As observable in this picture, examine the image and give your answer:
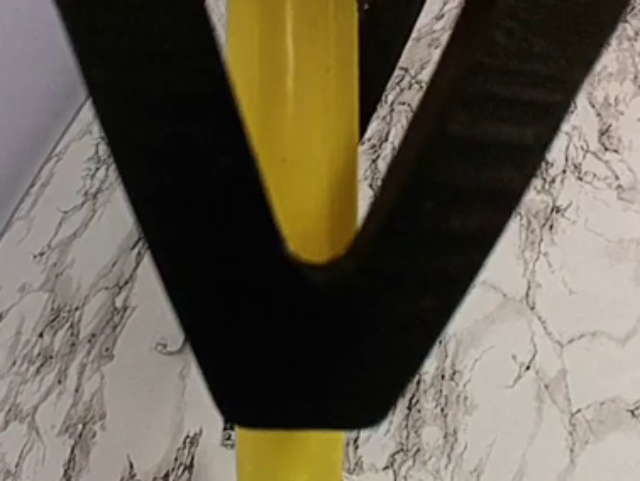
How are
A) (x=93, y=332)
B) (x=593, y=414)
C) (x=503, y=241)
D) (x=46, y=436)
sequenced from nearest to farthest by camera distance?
(x=593, y=414)
(x=503, y=241)
(x=46, y=436)
(x=93, y=332)

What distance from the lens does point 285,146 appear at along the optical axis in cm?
6.8

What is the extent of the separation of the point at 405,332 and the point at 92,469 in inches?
15.08

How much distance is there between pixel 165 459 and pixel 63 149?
38.1 centimetres

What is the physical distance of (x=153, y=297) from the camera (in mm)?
421

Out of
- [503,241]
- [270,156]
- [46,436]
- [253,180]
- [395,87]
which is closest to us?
[253,180]

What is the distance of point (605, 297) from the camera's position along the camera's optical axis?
0.31 meters

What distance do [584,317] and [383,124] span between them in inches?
8.42

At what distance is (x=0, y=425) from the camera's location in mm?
402

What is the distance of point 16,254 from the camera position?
50.9 centimetres

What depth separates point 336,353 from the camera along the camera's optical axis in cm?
4.5

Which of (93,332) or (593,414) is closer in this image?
(593,414)

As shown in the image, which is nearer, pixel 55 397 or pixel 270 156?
pixel 270 156

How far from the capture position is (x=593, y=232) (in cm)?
33.3

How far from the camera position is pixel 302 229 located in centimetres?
6.9

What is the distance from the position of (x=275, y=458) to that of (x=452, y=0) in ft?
1.67

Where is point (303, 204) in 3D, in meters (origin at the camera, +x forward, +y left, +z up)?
(0.069, 0.002, 0.004)

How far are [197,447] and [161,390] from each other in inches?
2.08

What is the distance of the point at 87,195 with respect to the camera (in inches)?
20.35

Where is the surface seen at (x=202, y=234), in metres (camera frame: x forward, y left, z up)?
(0.040, 0.008, 0.000)

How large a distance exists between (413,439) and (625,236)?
17.9 cm

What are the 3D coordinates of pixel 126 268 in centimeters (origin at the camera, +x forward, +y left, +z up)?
(44.7, 15.8, -2.3)

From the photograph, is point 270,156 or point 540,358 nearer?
point 270,156
